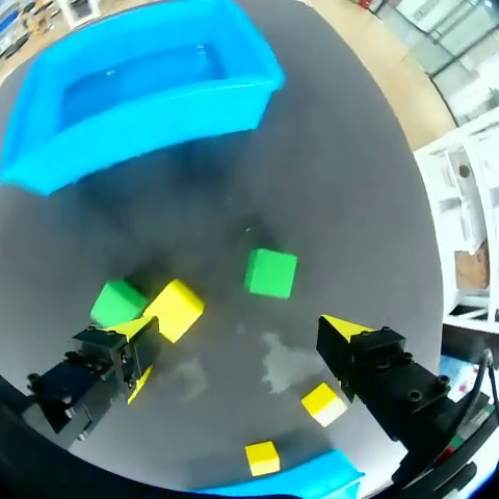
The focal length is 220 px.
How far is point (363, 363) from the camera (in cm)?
6.1
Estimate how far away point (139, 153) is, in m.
0.16
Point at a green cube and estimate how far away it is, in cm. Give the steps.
Position in the image: (271, 272)
Edge pixels: (266, 295), (275, 250)
Size in the image = sqrt((275 - 266)^2 + (295 - 250)^2) = 46 px
Real size ≈ 3.1 cm
Depth = focal length * real size / size in the image = 220 * 3.1 / 46 = 14.8 cm
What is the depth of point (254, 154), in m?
0.18
